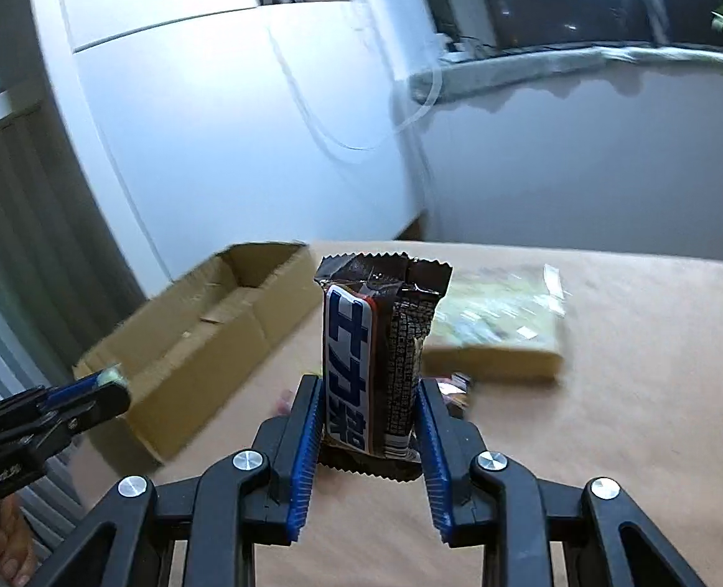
The distance between the lens and the spot at <583, 516> is 0.060 m.
The camera sees the spot at <206, 173> at a depth of 0.463 m.
A straight line from the spot at <520, 283> to the spot at <583, 516> would be 0.224 m long.
Looking through the camera, the spot at <507, 153> is about 0.716 m away.
Of the spot at <358, 217> and the spot at <520, 283>, the camera is farther from the spot at <358, 217>.
The spot at <143, 26> lies at roughly 0.341 m from the camera.
A straight line from the spot at <507, 153> to the spot at <407, 56> would be 0.345 m long.
The picture puts the spot at <407, 56> at a depth of 0.789 m.
